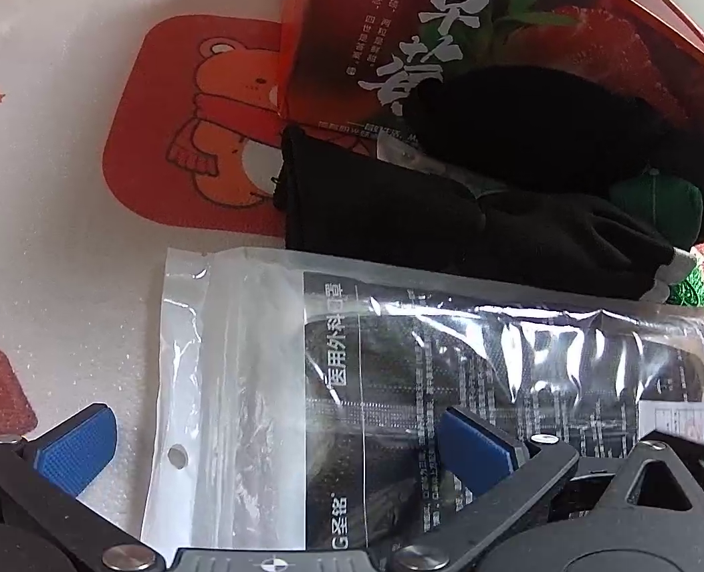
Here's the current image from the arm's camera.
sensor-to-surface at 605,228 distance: 21.8 cm
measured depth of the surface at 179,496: 13.3 cm
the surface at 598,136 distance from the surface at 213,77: 19.9 cm
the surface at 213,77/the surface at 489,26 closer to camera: The surface at 489,26
